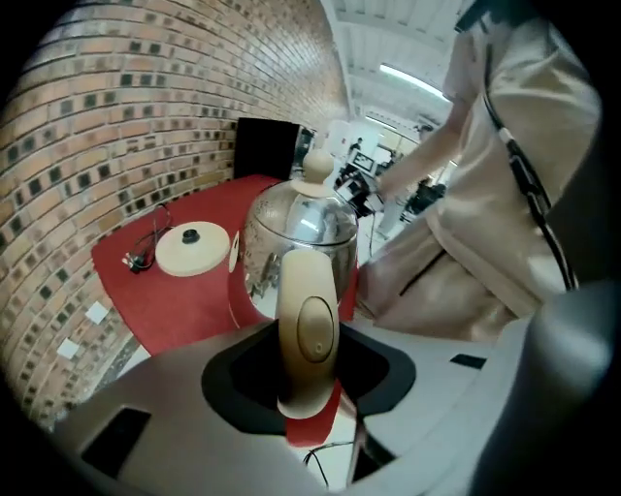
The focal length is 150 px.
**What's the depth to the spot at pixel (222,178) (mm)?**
That's 814 millimeters.

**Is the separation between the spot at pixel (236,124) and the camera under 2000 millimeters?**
Yep

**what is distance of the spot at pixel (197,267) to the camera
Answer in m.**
Roughly 0.222 meters from the viewpoint.

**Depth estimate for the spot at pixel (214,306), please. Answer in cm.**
19.5 centimeters from the camera.

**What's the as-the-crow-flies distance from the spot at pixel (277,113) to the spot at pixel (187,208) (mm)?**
I'd say 1161 millimeters.

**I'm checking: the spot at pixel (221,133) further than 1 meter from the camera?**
Nope

